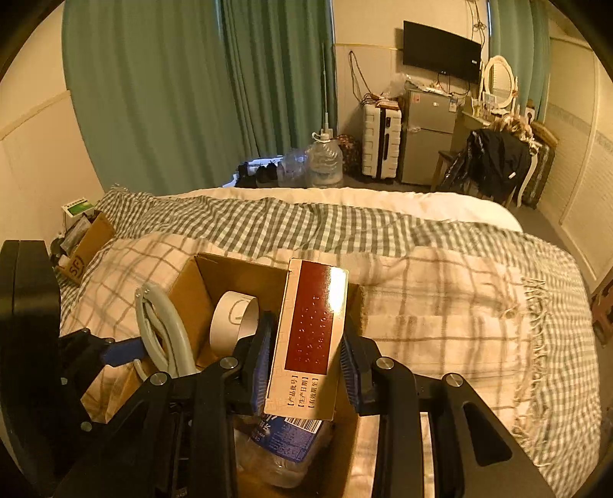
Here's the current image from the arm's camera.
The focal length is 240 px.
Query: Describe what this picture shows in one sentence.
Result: A black gripper holds a small box over an open cardboard box on a bed with checked covers, in a room with curtains, a suitcase and a wall-mounted screen.
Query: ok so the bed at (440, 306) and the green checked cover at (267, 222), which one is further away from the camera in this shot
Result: I think the green checked cover.
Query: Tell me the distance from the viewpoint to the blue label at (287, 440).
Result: The depth is 5.7 in.
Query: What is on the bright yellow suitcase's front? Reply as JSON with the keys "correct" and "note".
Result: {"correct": false, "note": "The suitcase is white with dark trim, not bright yellow."}
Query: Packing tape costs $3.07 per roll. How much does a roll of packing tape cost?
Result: $3.07 per roll
